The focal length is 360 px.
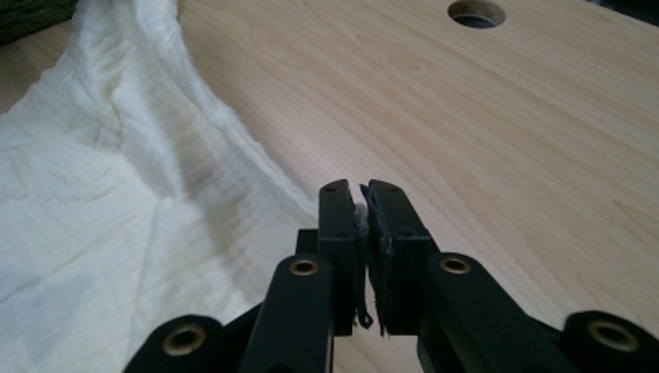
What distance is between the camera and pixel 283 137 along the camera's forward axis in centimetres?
23.6

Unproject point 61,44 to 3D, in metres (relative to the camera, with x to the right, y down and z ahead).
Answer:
(-0.236, -0.125, 0.308)

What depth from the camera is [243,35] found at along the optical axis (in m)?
0.306

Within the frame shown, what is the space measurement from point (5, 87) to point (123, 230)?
189mm

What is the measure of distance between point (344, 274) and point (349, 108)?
18.9 centimetres

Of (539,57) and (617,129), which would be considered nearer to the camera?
(617,129)

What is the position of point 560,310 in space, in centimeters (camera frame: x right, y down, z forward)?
(11.0, 5.9, 16.8)

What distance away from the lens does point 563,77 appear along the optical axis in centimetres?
26.1

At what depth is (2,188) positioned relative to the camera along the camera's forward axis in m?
0.219

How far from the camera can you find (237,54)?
29.0 centimetres

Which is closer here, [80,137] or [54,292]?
[54,292]

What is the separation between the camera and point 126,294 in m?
0.179

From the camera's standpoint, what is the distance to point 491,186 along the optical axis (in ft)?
0.684

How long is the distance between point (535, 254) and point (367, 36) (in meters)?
0.212

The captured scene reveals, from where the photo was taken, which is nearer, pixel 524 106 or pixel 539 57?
pixel 524 106

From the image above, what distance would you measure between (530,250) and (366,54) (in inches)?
7.36

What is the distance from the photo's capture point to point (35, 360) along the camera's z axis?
162mm

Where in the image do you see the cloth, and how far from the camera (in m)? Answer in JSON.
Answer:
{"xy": [97, 209], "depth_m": 0.208}
